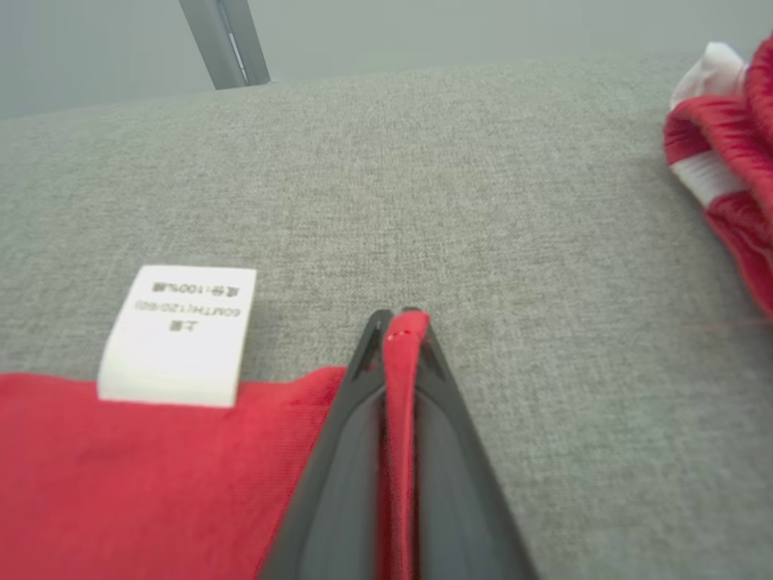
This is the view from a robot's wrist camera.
Judging by the image, how wide do you think the white care label is? Use a full sentence. To grasp the white care label, the gripper must open about 1.1 in.
Depth estimate for the white care label, please. Use a full sentence. The range from the camera to the white care label is 3.3 in.
